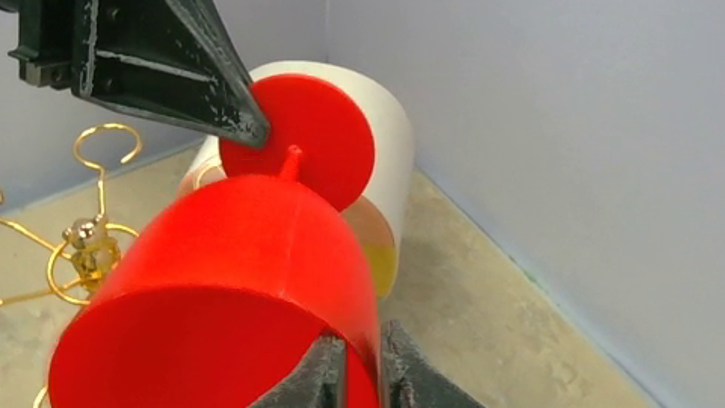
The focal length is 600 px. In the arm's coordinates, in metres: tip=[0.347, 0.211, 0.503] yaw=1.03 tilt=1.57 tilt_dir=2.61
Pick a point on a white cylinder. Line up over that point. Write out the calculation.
White cylinder: pixel (375, 215)
Going straight down, the gripper lands at: (362, 327)
Offset right in the image ≈ 0.024 m
Offset up in the image ≈ 0.293 m
Image right, in the arm's axes = (cos(yaw), sin(yaw)) = (cos(1.03), sin(1.03)) = (0.515, 0.857)
Image up, in the arm's axes = (-sin(yaw), cos(yaw)) = (-0.857, 0.515)
Move = offset right * image right + offset up * image up = 0.024 * (0.515, 0.857) + 0.293 * (-0.857, 0.515) = (-0.239, 0.171) m
Goal = tip + move = (0.347, 0.211) + (-0.239, 0.171) = (0.108, 0.382) m
Distance to move = sqrt((-0.239)^2 + 0.171^2) = 0.294 m
Lined up before the move (within 0.02 m)? 0.294 >= 0.02, so no
